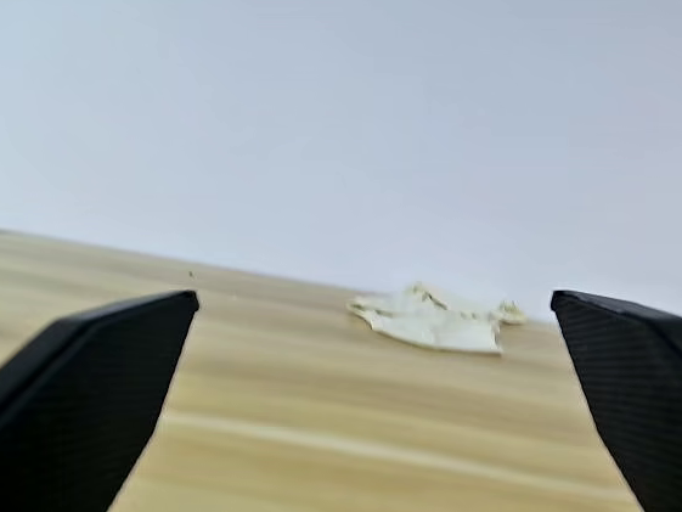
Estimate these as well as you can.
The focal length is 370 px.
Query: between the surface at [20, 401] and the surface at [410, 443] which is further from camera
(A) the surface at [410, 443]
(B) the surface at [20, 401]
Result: (A) the surface at [410, 443]
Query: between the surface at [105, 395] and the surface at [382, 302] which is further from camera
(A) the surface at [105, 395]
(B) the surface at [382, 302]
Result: (B) the surface at [382, 302]
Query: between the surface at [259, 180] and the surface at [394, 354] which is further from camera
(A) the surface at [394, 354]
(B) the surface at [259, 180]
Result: (B) the surface at [259, 180]
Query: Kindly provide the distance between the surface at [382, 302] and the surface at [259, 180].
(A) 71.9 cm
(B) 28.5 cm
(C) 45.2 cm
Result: (B) 28.5 cm
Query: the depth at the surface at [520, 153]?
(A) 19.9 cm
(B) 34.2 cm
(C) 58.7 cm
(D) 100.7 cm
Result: (C) 58.7 cm
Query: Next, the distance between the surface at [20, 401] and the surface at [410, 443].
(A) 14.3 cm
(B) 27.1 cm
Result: (B) 27.1 cm
